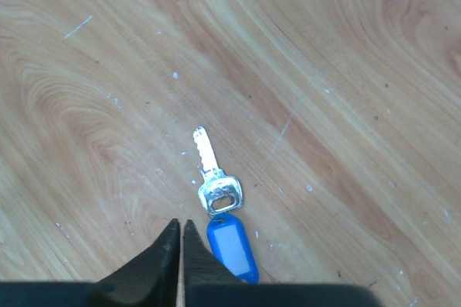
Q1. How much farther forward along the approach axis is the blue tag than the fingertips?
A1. 0.022m.

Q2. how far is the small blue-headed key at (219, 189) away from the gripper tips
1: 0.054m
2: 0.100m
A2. 1

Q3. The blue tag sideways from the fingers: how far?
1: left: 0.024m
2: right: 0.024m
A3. 2

